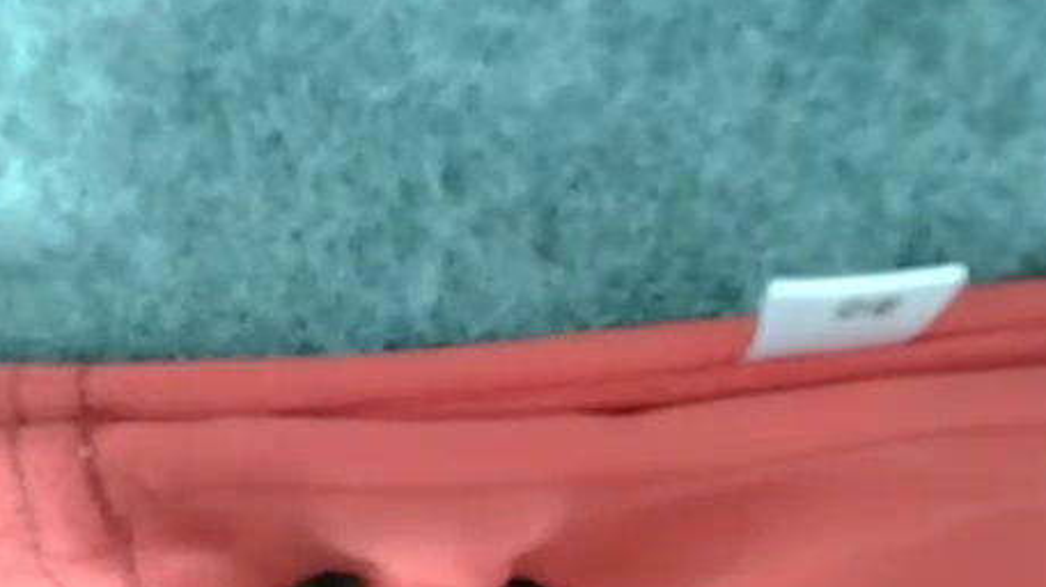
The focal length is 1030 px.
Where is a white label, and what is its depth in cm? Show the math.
Position in the image: (861, 308)
Edge pixels: (757, 319), (949, 303)
Span in the image = √((949 - 757)² + (319 - 303)²) = 193 px
Real span ≈ 2.0 cm
Distance = focal length · real span / span in the image = 1030 · 2.0 / 193 = 10.7 cm
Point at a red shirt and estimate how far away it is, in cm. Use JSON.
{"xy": [650, 501], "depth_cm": 11.7}
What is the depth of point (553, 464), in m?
0.114
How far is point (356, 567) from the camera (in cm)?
12.3
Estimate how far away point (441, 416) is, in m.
0.112
